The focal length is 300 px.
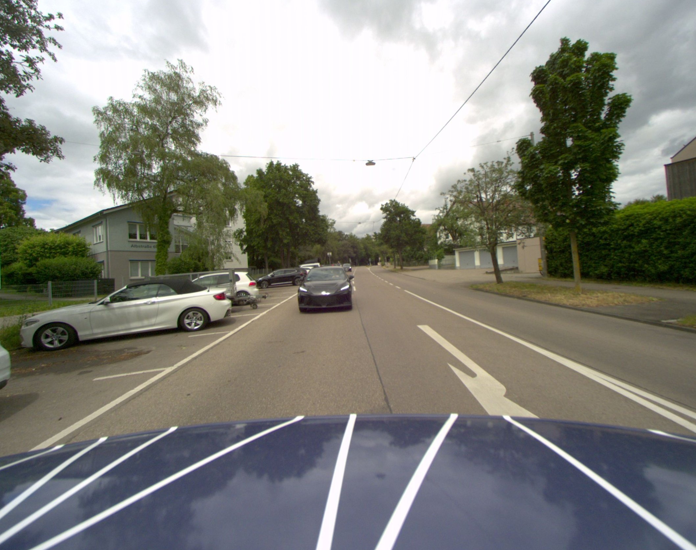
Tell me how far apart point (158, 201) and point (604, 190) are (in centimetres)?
2695

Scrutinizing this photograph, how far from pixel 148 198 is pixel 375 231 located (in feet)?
99.1

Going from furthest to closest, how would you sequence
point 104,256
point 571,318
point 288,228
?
point 288,228, point 104,256, point 571,318

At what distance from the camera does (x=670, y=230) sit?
10.1 meters

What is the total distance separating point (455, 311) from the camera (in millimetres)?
9707

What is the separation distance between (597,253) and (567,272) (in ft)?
6.12

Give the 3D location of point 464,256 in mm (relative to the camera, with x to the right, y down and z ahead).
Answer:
(13759, -2192, 34709)

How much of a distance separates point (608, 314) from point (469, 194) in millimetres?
7316

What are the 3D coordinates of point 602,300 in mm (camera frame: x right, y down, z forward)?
(7932, 775, 9140)

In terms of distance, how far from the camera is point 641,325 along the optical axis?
6.50 meters

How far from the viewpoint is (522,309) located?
9.56 metres

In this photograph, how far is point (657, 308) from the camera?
7.95 metres

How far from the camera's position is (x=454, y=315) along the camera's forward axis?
29.7 feet

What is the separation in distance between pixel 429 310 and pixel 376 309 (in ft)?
6.06

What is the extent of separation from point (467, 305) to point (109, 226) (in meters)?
28.8

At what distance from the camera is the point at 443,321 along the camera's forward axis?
26.8 ft

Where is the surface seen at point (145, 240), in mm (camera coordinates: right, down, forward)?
(-18396, -3195, 27552)

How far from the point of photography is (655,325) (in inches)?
252

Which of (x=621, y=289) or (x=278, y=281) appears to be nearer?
(x=621, y=289)

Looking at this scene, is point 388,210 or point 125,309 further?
point 388,210

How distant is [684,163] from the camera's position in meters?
16.7

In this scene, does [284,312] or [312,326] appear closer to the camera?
[312,326]

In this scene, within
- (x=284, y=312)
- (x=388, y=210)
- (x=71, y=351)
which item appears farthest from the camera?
(x=388, y=210)
